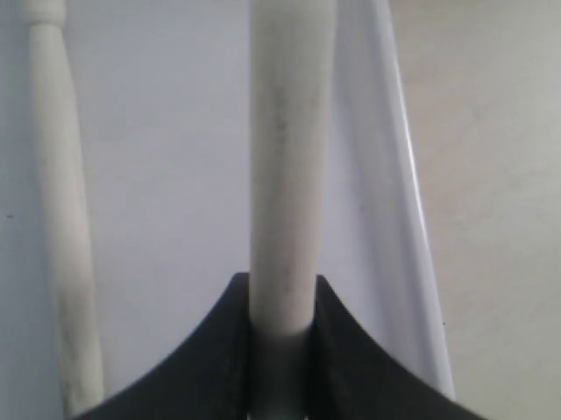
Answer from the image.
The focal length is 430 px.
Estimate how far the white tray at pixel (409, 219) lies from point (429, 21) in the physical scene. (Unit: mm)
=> 79 mm
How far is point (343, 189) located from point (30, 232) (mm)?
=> 120 mm
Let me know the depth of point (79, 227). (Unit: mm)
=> 163 mm
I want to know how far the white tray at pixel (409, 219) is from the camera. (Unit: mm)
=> 174 mm
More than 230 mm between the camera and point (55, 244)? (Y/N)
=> N
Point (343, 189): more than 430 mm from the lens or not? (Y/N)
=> N
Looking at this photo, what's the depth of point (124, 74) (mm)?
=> 161 mm
